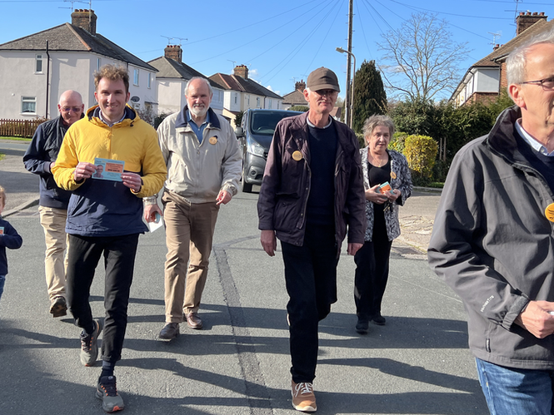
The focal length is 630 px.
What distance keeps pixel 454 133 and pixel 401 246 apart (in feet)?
50.5

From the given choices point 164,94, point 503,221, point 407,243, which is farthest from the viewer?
point 164,94

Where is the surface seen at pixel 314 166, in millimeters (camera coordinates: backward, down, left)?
(-4174, -270, -248)

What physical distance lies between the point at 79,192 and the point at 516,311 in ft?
9.88

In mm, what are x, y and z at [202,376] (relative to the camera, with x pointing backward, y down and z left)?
(-4473, 1198, 525)

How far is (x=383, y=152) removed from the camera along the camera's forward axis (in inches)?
235

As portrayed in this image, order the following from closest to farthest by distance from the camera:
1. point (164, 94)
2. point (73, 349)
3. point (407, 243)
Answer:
point (73, 349) < point (407, 243) < point (164, 94)

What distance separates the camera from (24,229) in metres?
10.2

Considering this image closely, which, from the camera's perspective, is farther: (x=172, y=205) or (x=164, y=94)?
(x=164, y=94)

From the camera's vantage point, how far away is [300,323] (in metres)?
4.07

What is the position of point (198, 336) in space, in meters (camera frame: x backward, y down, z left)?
(-5.37, 1.10, 0.67)

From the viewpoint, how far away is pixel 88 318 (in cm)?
445

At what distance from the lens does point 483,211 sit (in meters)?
2.29

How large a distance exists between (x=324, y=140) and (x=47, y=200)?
2.87 meters

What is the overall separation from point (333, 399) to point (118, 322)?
149 centimetres

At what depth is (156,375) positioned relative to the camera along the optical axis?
447 centimetres

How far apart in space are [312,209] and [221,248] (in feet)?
17.4

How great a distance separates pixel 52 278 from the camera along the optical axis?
18.9 ft

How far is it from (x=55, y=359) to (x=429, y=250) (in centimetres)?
339

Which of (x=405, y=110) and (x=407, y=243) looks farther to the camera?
(x=405, y=110)

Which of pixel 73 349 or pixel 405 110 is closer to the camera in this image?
pixel 73 349

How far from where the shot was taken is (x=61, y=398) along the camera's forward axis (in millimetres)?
4023

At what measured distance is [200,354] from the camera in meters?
4.92
